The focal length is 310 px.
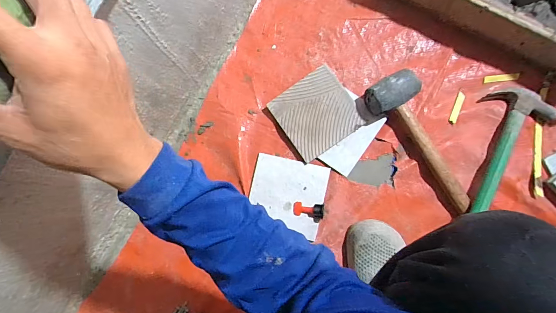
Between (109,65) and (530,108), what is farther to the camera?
(530,108)

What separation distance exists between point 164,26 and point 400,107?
44.0cm

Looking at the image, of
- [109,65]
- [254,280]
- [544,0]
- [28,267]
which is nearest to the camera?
[109,65]

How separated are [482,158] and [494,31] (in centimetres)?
23.2

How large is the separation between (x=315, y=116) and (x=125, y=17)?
1.213 ft

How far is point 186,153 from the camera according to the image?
66.8 centimetres

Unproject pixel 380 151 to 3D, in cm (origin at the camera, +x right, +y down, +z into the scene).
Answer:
(20.9, -0.9, 63.2)

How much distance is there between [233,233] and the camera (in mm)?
272

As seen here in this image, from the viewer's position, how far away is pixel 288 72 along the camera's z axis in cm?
65.9

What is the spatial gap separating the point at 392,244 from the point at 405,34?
42.2cm

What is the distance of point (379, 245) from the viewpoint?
56.5cm

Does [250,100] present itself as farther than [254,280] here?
Yes

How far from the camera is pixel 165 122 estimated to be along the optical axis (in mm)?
622

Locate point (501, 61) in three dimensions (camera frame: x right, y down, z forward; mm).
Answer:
(424, -180, 589)

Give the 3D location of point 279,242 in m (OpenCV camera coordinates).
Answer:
(0.002, 0.082, 0.295)

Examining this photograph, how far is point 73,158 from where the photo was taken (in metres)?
0.201

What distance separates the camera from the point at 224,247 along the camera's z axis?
273mm

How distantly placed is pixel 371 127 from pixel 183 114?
1.284 feet

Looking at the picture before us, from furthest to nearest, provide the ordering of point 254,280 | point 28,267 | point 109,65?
point 28,267
point 254,280
point 109,65

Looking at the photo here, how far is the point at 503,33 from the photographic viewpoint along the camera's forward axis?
557mm

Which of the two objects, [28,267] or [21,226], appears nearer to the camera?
[21,226]

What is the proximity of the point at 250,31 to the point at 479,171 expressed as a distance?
21.28 inches

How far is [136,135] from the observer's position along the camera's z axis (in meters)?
0.230
